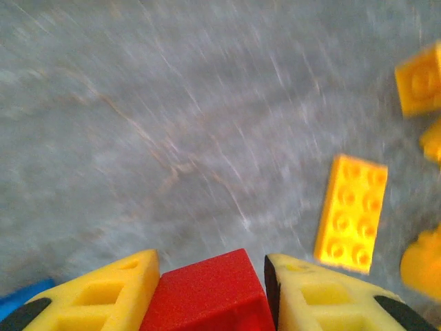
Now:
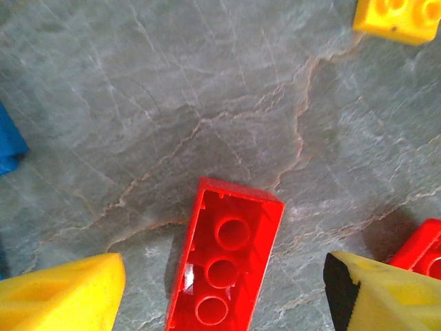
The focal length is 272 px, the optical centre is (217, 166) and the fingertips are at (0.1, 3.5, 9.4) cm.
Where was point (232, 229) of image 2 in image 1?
out of view
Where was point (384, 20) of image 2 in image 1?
[332, 259]
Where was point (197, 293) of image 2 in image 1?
out of view
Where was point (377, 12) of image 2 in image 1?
[327, 253]
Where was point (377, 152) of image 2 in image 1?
out of view
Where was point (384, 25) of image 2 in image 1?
[333, 262]
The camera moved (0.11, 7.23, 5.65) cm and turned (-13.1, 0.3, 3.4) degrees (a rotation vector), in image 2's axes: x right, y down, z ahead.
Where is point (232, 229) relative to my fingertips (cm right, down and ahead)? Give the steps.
Same point in image 1: out of view, so can't triangulate
Depth ≈ 10.5 cm
Right of the camera = (x - centre x) * depth / focal length = (232 - 217) * 10.5 / 272 = 0.6 cm
Down from the camera = (y - centre y) * depth / focal length = (229 - 166) * 10.5 / 272 = 2.4 cm
Offset = (right, down, depth) - fingertips = (0.6, 2.4, 10.5) - (0.1, 3.5, 9.4) = (0.5, -1.1, 1.1) cm
Would closing now pinch that exact spot? maybe
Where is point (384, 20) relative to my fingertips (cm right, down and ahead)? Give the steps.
Same point in image 1: (332, 259)
Lens distortion: small
With the camera's turn undone = (332, 259) rotated by (13.1, -0.3, -3.4) degrees = (328, 187)
Shift in y = 187 - 20 = 167 px
Pixels from centre = 187 - 166 = 21 px
Depth = (focal length * move down - pixels from centre * move ahead) / shift = (272 * 7.23 - 21 * 5.65) / 167 = (1966.56 - 118.65) / 167 = 1847.91 / 167 = 11.1 cm
Right of the camera = (x - centre x) * depth / focal length = (384 - 217) * 11.1 / 272 = 6.8 cm
Down from the camera = (y - centre y) * depth / focal length = (20 - 166) * 11.1 / 272 = -6.0 cm
Offset = (right, down, depth) - fingertips = (6.8, -6.0, 11.1) - (0.1, 3.5, 9.4) = (6.7, -9.5, 1.7) cm
Would closing now pinch that exact spot? no
